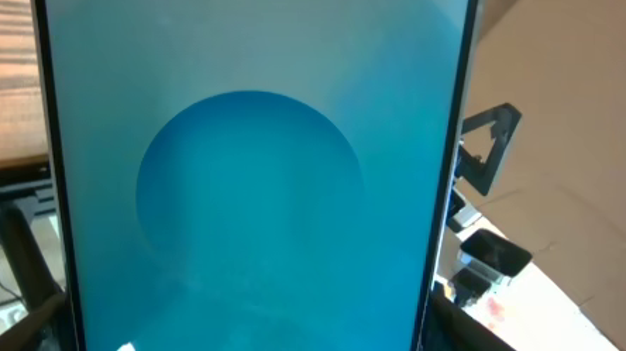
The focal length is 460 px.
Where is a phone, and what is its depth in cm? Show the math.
Location: (255, 41)
Endpoints: (52, 162), (453, 162)
Size in pixels = 453 - 52 = 401 px
Real size ≈ 7.0 cm
Depth = focal length · real size / size in pixels = 460 · 7.0 / 401 = 8.0 cm
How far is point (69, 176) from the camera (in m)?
0.080
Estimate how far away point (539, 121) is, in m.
0.769
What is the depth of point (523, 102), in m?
0.780
